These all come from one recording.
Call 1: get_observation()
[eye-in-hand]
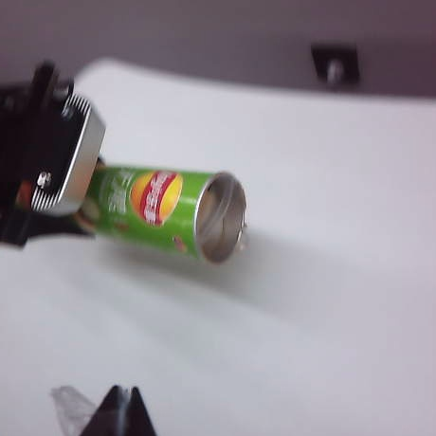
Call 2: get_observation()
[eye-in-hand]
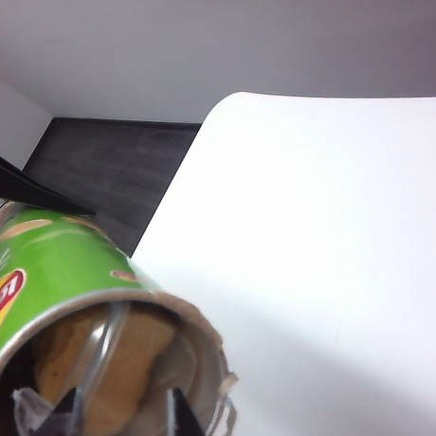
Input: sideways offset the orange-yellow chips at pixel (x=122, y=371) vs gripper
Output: 0.4cm left
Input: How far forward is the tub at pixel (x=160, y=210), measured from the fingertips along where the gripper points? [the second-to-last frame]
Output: About 19.4cm
